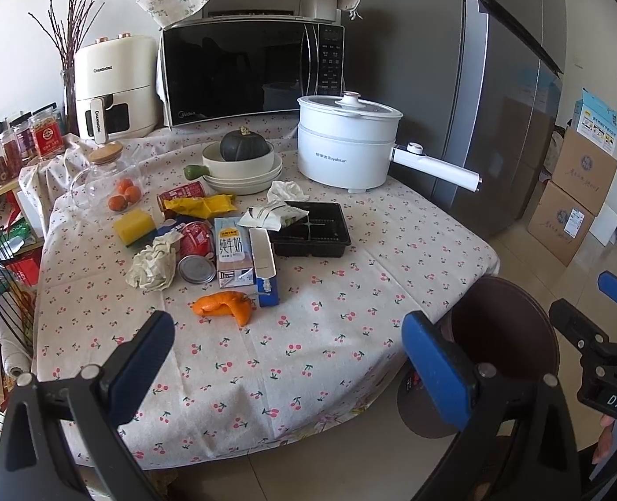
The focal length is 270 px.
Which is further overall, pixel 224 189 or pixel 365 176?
pixel 365 176

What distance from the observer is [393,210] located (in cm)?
52.1

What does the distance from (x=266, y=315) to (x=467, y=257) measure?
1.145 feet

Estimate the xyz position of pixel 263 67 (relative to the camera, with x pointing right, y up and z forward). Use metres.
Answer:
(-0.098, 0.427, 0.522)

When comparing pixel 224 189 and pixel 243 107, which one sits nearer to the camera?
pixel 224 189

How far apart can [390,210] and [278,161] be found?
25.5 cm

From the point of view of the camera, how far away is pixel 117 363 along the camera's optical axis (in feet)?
0.21

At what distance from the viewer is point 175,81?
0.45 metres

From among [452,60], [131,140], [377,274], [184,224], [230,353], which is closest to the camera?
[230,353]

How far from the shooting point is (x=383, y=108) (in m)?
0.54

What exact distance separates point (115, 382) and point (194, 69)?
24.29 inches

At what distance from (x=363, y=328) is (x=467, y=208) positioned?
59.2 cm

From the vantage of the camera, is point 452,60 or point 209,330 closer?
point 209,330

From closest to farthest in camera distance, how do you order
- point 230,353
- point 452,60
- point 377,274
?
point 230,353
point 377,274
point 452,60

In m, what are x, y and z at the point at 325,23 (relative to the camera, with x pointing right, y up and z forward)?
(0.057, 0.570, 0.504)

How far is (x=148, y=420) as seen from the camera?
0.19 metres

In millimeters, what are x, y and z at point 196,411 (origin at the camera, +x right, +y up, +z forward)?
(-103, -157, 211)

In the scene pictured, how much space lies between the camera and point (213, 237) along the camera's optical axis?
375mm

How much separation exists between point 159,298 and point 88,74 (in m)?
0.60

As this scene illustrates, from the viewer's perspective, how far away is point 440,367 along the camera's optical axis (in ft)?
0.27

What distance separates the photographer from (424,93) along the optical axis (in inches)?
22.71

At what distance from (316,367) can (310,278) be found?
0.425 feet

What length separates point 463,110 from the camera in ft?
1.62
